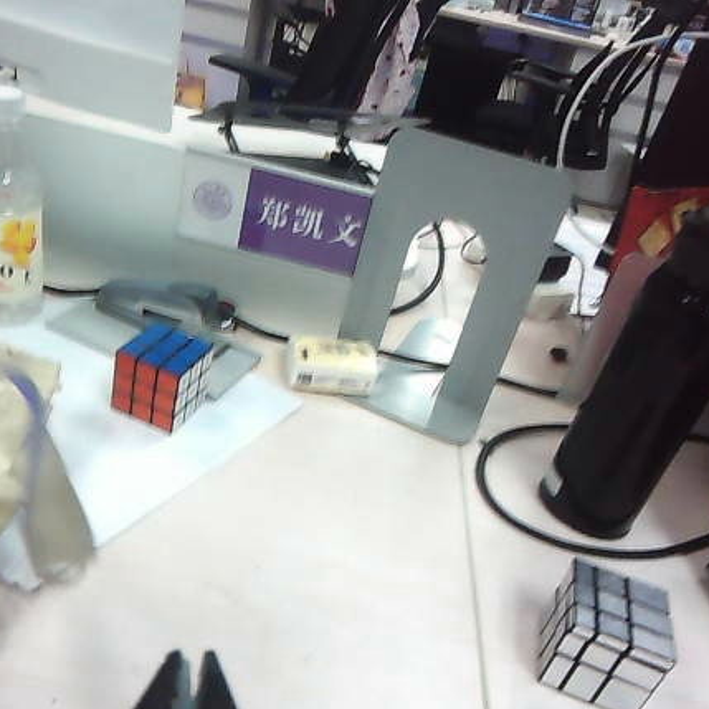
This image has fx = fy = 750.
1. How far should I advance the hand so its fingertips are level with the silver cube at (607, 637), in inches?
~9.1 inches.
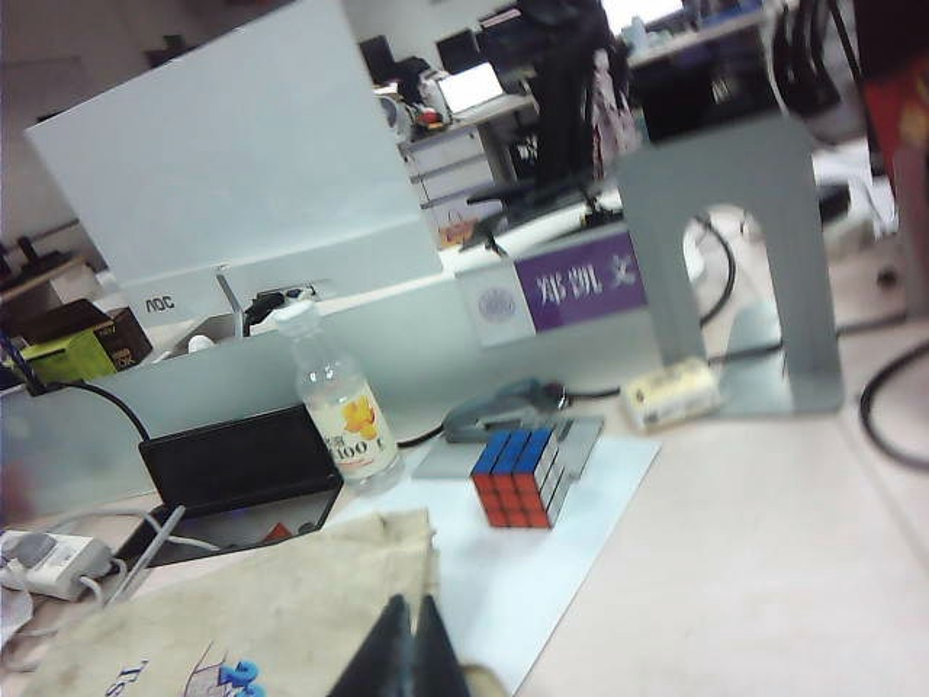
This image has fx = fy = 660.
2. How far should I advance the hand so its fingertips are level with the cube at (516, 477), in inches?
~13.2 inches.
